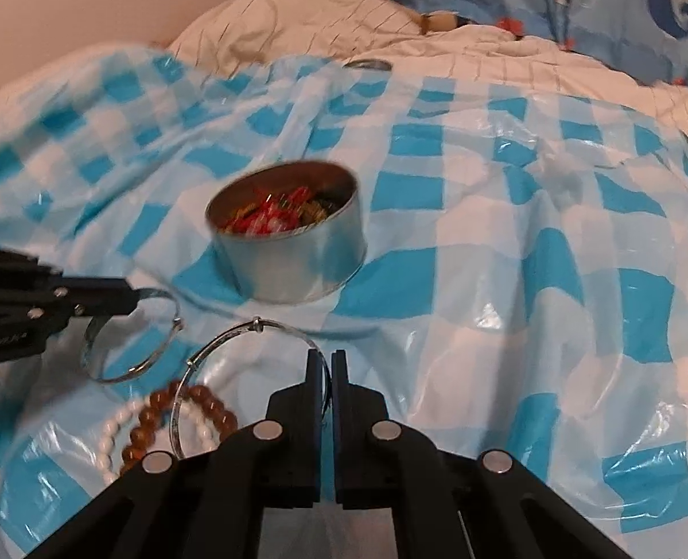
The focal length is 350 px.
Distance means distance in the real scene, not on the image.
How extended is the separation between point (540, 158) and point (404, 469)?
32.3 cm

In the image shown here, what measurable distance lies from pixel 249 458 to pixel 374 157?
1.009 ft

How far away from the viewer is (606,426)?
128 millimetres

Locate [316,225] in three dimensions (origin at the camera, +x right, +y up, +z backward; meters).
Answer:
(-0.014, 0.028, -0.183)

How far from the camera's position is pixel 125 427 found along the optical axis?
0.145 metres

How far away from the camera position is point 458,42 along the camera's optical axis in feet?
2.201

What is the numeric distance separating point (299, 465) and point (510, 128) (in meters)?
0.402

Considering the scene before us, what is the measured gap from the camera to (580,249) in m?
0.178

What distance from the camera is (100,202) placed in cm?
29.8

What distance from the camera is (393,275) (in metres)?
0.206

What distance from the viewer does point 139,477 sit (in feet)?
0.188

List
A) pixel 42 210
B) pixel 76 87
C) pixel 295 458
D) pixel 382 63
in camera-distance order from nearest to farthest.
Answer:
pixel 295 458 < pixel 42 210 < pixel 76 87 < pixel 382 63

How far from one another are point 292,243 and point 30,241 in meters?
0.328

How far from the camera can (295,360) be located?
0.180 m

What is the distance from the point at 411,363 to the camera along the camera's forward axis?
0.163m

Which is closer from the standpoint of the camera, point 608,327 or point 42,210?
point 608,327

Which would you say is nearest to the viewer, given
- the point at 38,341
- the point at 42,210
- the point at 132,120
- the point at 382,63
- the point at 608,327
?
the point at 38,341

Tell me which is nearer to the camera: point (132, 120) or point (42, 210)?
point (42, 210)

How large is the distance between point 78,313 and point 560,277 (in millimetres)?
242

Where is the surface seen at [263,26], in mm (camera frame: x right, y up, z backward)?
(-188, 617, -684)

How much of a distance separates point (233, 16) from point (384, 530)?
0.957m

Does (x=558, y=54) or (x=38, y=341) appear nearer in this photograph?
(x=38, y=341)

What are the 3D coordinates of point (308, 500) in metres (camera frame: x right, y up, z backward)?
(-0.007, -0.048, -0.066)
